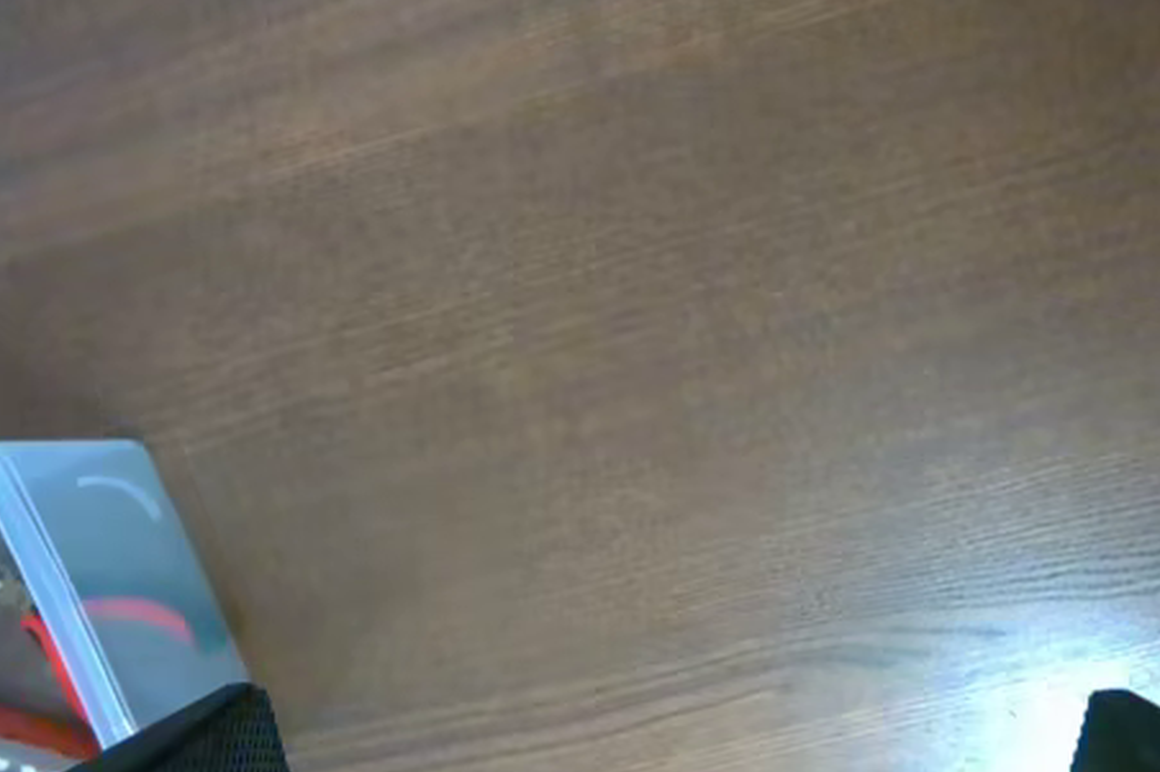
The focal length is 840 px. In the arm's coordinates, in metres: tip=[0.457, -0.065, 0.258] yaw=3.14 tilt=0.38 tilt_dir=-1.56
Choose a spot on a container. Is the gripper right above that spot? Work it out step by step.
Container: at (24, 545)
Where the gripper would land: (678, 472)
Error right in the image: about -0.214 m
Error up in the image: about -0.014 m
Image right, in the arm's axes = (cos(yaw), sin(yaw)) = (cos(3.14), sin(3.14)) = (-1.000, 0.002)
Image up, in the arm's axes = (-sin(yaw), cos(yaw)) = (-0.002, -1.000)
Move = error right * image right + error up * image up = -0.214 * (-1.000, 0.002) + (-0.014) * (-0.002, -1.000) = (0.214, 0.014) m
New position = tip + move = (0.457, -0.065) + (0.214, 0.014) = (0.671, -0.051) m
Distance to move = sqrt(0.214^2 + 0.014^2) = 0.214 m
Lined up (within 0.02 m)? 0.214 >= 0.02, so no
